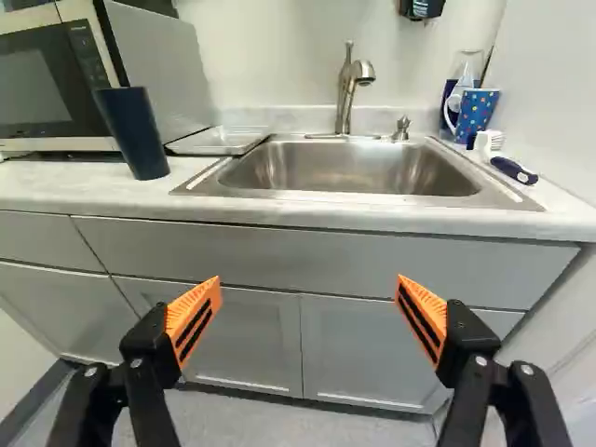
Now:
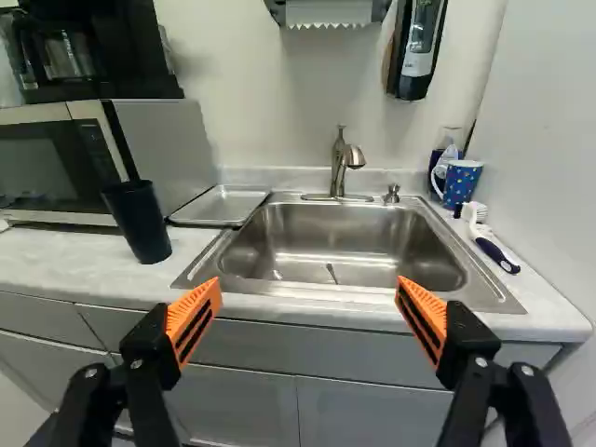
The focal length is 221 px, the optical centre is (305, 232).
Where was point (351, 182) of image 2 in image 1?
[358, 121]
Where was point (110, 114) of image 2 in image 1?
[100, 13]
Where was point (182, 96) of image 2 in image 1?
[176, 16]
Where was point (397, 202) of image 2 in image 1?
[406, 139]
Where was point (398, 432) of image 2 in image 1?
[400, 357]
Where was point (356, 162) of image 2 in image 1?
[365, 74]
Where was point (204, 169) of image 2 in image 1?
[201, 102]
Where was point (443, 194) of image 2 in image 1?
[456, 127]
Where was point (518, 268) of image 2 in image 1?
[535, 178]
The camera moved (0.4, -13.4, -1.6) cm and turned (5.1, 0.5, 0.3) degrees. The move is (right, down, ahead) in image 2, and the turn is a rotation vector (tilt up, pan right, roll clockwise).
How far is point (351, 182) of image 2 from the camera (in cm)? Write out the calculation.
In image 1: (358, 121)
Lens distortion: small
Without the rotation = (358, 121) rotated by (-5.1, -0.5, -0.3) degrees = (353, 145)
Parallax in y = 145 - 182 = -37 px
Pixels from centre = 145 - 232 = -87 px
Depth = (focal length · move down - pixels from centre · move ahead) / parallax = (221 · (-13.4) - (-87) · (-1.6)) / (-37) = (-2961.4 - 139.2) / (-37) = -3100.6 / (-37) = 83.8 cm
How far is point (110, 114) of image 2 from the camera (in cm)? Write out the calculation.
In image 1: (100, 13)
Lens distortion: too large to triangulate
Depth by eye ≈ 43.2 cm
